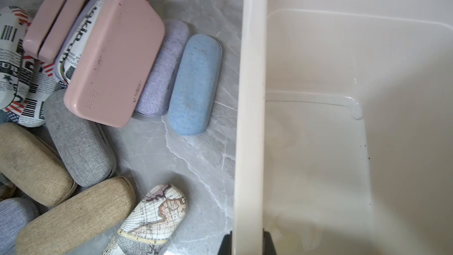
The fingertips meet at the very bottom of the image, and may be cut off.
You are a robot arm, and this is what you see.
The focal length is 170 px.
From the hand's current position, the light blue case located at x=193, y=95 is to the left.
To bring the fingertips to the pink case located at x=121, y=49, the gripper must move 15.1 centimeters to the left, 9.9 centimeters up and 18.2 centimeters forward.
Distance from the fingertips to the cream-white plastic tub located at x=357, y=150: 25.0 centimeters.
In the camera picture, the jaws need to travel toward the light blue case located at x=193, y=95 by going up.
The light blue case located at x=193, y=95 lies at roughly 26.0 centimeters from the camera.
